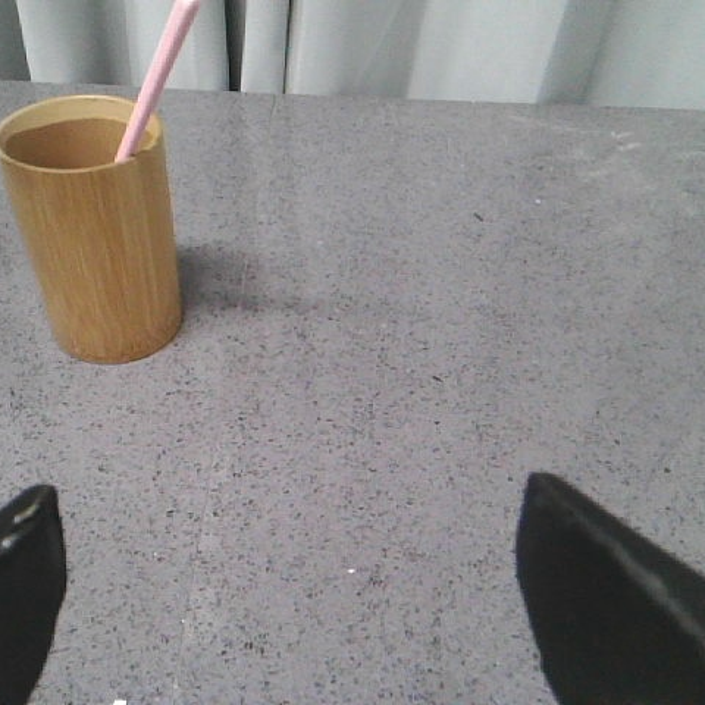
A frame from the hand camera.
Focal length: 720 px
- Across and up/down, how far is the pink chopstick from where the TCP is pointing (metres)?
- 0.061 m to the left, then 0.067 m up
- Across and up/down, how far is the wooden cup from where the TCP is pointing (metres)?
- 0.098 m to the left, then 0.004 m up
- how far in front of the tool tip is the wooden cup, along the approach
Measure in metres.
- 0.246 m
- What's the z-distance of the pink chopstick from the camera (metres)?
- 0.305 m
